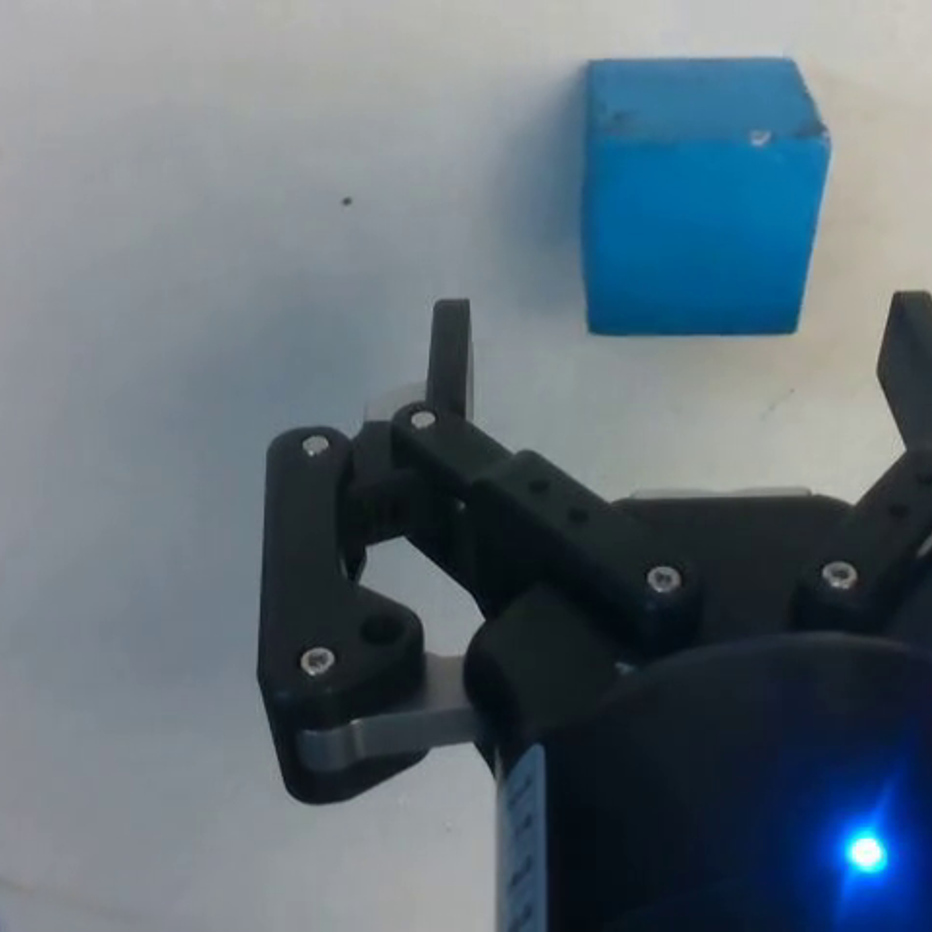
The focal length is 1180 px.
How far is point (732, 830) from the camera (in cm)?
10.2
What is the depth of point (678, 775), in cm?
10.8
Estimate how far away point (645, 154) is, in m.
0.251
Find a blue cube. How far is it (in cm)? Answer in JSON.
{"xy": [701, 195], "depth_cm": 25.7}
